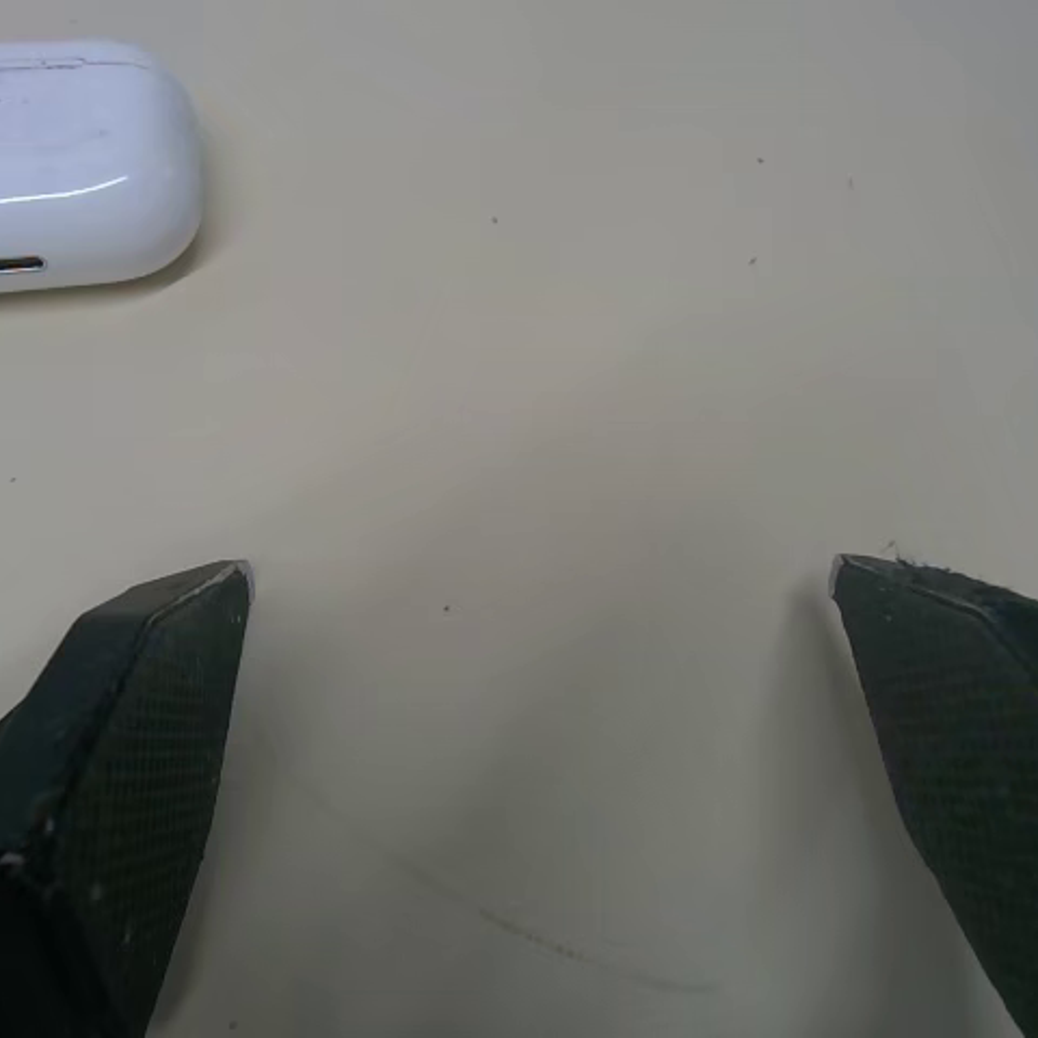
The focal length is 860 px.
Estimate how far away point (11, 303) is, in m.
0.134
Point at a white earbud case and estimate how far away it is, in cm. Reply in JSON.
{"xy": [11, 167], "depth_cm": 11.6}
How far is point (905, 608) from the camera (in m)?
0.085
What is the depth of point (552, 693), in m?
0.109
